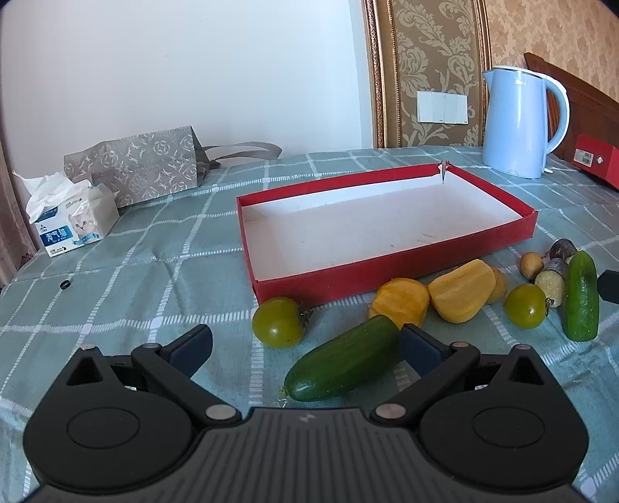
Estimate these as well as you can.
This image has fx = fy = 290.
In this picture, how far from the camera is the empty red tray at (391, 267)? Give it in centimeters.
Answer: 21.7
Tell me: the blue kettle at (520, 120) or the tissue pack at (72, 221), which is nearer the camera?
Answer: tissue pack
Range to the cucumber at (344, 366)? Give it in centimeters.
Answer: 14.3
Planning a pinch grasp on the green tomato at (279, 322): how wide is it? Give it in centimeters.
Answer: 3.5
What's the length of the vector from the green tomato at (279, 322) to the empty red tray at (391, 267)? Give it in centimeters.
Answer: 9.7
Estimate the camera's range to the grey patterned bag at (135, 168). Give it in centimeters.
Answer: 45.4
